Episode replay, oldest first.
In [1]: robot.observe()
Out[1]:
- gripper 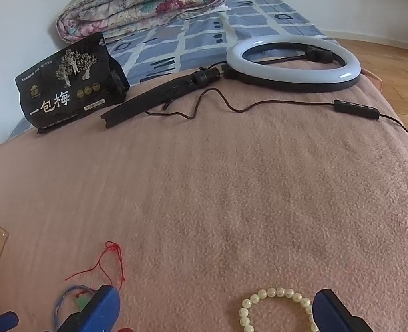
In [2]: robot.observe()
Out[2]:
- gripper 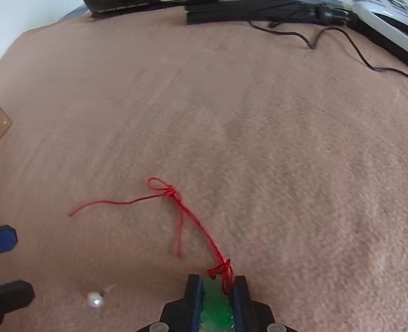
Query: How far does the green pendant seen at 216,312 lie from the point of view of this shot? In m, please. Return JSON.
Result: {"result_m": 0.103}
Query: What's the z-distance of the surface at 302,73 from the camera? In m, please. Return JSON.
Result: {"result_m": 0.202}
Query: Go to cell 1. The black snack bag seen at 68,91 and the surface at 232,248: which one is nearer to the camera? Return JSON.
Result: {"result": "surface at 232,248"}
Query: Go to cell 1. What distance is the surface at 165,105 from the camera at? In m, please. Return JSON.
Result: {"result_m": 0.401}
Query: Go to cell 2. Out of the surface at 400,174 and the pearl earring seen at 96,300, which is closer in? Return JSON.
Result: {"result": "pearl earring seen at 96,300"}
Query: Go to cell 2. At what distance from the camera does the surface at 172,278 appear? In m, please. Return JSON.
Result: {"result_m": 0.118}
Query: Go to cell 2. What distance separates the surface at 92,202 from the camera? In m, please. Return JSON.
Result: {"result_m": 0.152}
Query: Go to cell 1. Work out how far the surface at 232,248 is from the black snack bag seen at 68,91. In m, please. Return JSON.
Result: {"result_m": 0.440}
